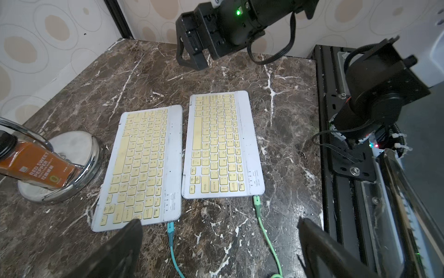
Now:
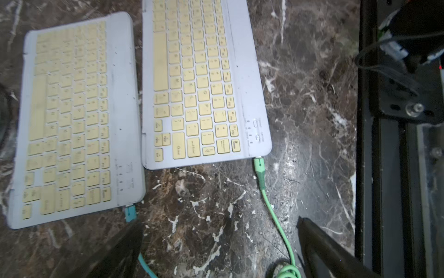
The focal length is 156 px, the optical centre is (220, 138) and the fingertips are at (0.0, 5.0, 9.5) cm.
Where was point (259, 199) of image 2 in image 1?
[257, 224]
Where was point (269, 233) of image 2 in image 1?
[264, 250]
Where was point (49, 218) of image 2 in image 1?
[116, 226]
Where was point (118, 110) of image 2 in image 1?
[170, 159]
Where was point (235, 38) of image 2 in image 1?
[242, 122]
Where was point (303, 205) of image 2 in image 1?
[287, 232]
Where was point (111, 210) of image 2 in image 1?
[157, 224]
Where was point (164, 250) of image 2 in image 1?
[190, 256]
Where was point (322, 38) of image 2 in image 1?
[296, 124]
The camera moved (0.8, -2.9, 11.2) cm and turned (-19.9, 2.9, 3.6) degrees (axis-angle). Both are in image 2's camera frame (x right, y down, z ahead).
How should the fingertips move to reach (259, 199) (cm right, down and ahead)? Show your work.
Match in image 1: (257, 224)
Lens distortion: small
With the camera's turn undone = (257, 224) rotated by (19.9, -2.9, -3.6) degrees = (248, 160)
Shift in y = 160 − 199 = -39 px
Pixels from centre = 160 − 138 = 22 px
Depth = (focal length × move down − pixels from centre × move ahead) ÷ shift = (156 × (-2.9) − 22 × 11.2) ÷ (-39) = (-452.4 − 246.4) ÷ (-39) = -698.8 ÷ (-39) = 17.9 cm
Right of the camera ≈ 4.6 cm
Down from the camera ≈ 6.5 cm
Offset = (right, down, depth) − fingertips = (4.6, 6.5, 17.9) − (0.0, 5.0, 9.5) = (4.6, 1.5, 8.4) cm
Between the fingers? no
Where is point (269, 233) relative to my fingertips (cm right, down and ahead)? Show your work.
Match in image 1: (264, 250)
Lens distortion: small
With the camera's turn undone = (264, 250) rotated by (19.9, -2.9, -3.6) degrees = (254, 179)
Shift in y = 179 − 233 = -54 px
Pixels from centre = 179 − 138 = 41 px
Depth = (focal length × move down − pixels from centre × move ahead) ÷ shift = (156 × (-2.9) − 41 × 11.2) ÷ (-54) = (-452.4 − 459.2) ÷ (-54) = -911.6 ÷ (-54) = 16.9 cm
Right of the camera ≈ 5.4 cm
Down from the camera ≈ 9.6 cm
Offset = (right, down, depth) − fingertips = (5.4, 9.6, 16.9) − (0.0, 5.0, 9.5) = (5.4, 4.6, 7.4) cm
Between the fingers? no
